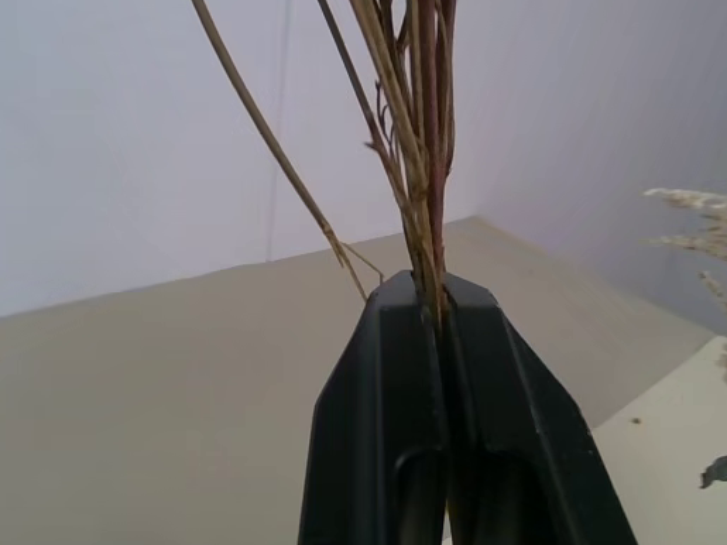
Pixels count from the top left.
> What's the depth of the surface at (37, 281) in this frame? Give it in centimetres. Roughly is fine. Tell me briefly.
The surface at (37, 281) has a depth from the camera of 51cm.
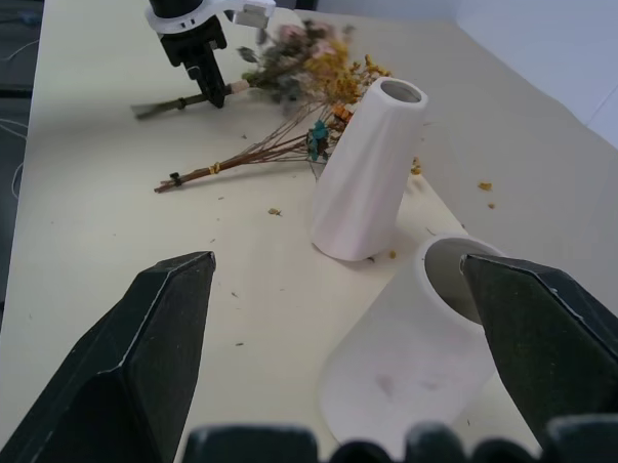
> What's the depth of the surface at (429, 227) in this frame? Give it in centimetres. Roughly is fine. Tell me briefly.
The surface at (429, 227) has a depth from the camera of 40cm.
